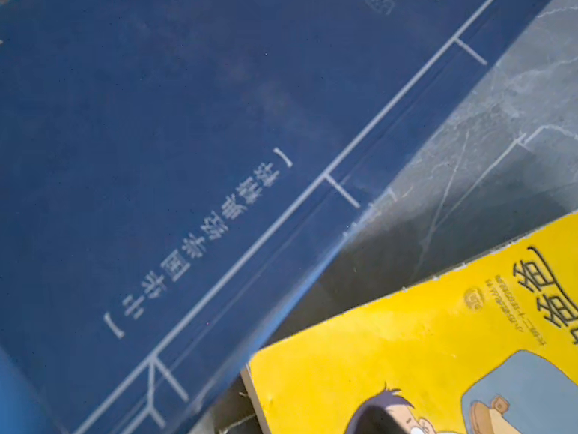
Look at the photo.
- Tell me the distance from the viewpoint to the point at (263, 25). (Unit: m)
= 0.12
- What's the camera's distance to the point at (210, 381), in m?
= 0.09
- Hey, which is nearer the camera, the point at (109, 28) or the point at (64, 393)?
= point at (64, 393)
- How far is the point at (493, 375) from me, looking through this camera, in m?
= 0.25
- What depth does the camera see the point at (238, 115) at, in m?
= 0.11
